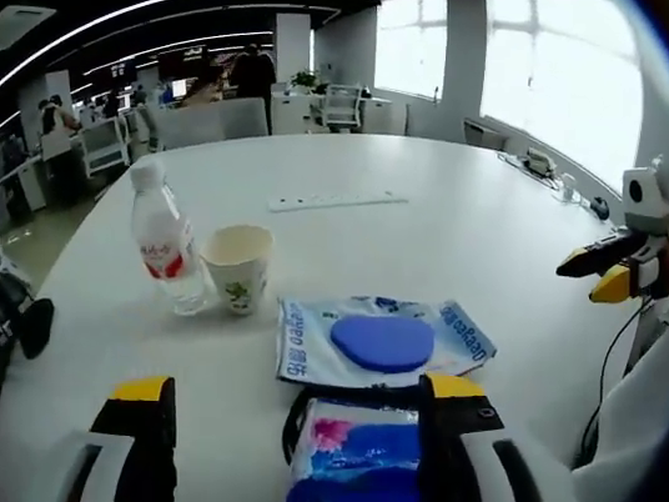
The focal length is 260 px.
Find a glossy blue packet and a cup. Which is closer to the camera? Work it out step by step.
Glossy blue packet: pixel (357, 453), depth: about 14.7 cm
Cup: pixel (235, 254), depth: about 28.2 cm
Compare the depths: 14.7 < 28.2
Closer to the camera: glossy blue packet
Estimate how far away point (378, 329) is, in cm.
25.0
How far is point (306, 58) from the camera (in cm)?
422.6
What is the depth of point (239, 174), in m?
0.611
